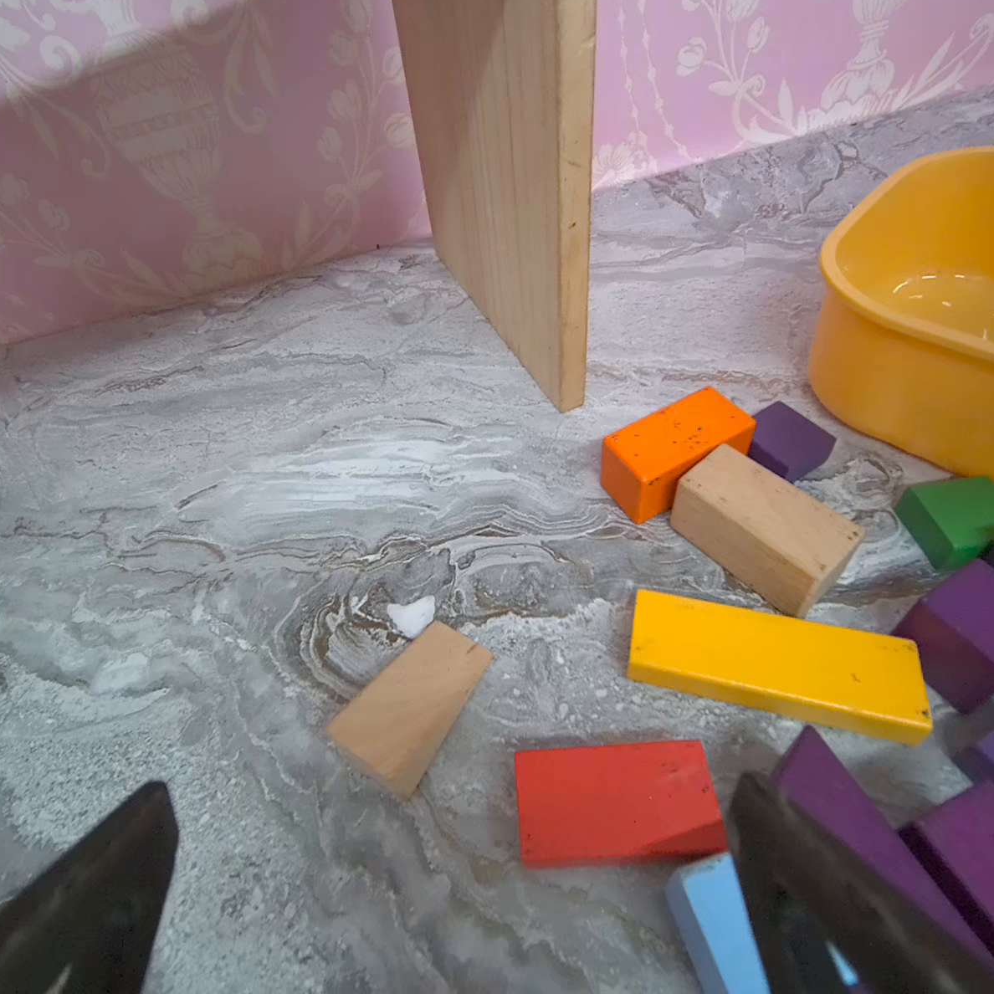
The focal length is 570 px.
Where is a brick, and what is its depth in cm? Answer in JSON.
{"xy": [987, 632], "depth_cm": 17.5}
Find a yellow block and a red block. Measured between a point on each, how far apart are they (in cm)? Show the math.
Yellow block: pixel (842, 678), depth ≈ 18.6 cm
Red block: pixel (607, 803), depth ≈ 17.3 cm
Gap across the image ≈ 8.7 cm
Depth gap = 18.6 - 17.3 = 1.3 cm
Total distance = √(gap across the image² + depth gap²) = √(8.7² + 1.3²) = 8.8 cm
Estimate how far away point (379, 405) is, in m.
0.333
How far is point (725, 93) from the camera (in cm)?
46.5
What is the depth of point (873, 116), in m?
0.505
